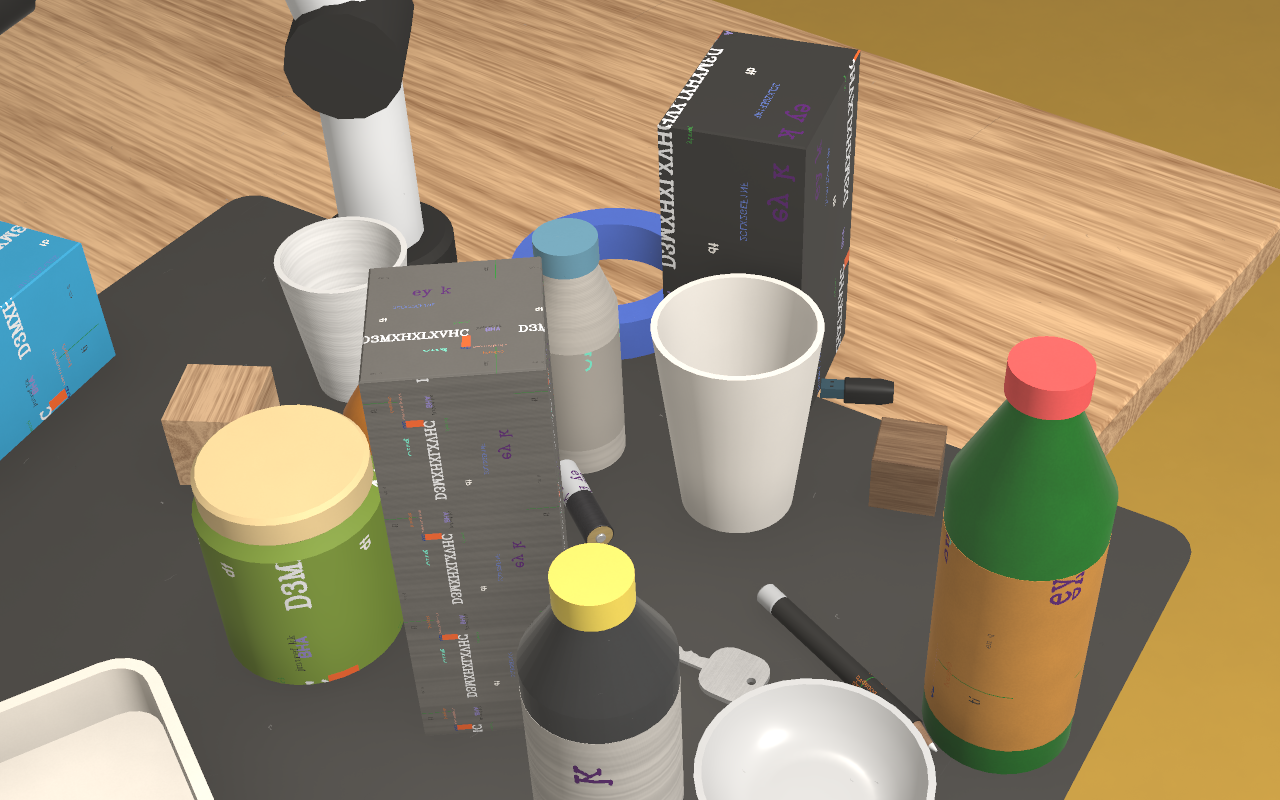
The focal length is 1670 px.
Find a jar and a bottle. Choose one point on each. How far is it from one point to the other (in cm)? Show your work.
Jar: at (296, 544), depth: about 66.7 cm
Bottle: at (1020, 567), depth: about 59.6 cm
Difference in the image plane: about 27.4 cm
Depth difference = 66.7 - 59.6 = 7.1 cm
Distance = sqrt(difference in the image plane^2 + depth difference^2) = sqrt(27.4^2 + 7.1^2) = 28.3 cm
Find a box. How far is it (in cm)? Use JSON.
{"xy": [764, 171], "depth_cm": 73.4}
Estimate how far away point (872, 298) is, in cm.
91.8
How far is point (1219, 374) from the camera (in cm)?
182.9
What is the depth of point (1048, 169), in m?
1.010
